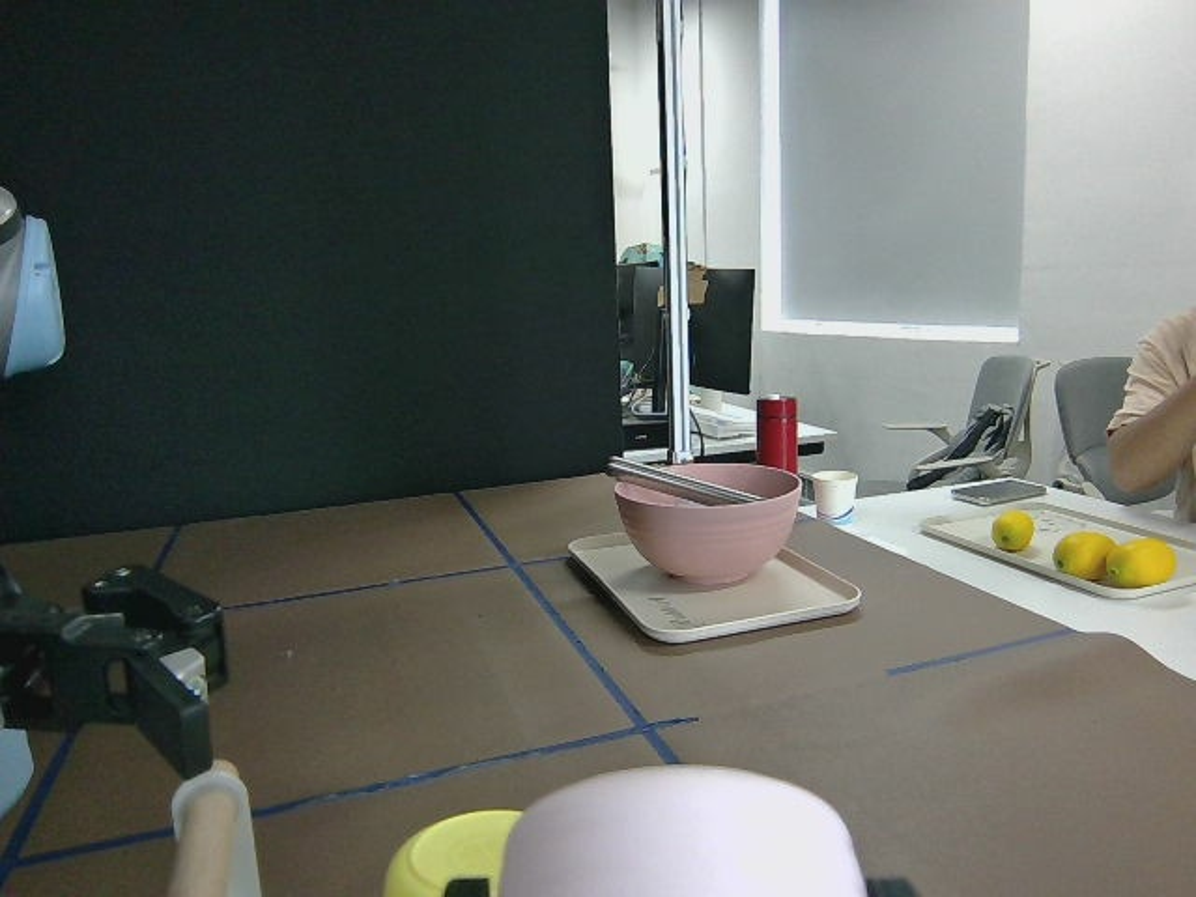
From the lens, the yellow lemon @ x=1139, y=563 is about 107.1 cm away.
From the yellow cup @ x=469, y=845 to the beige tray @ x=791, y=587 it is 66.1 cm.
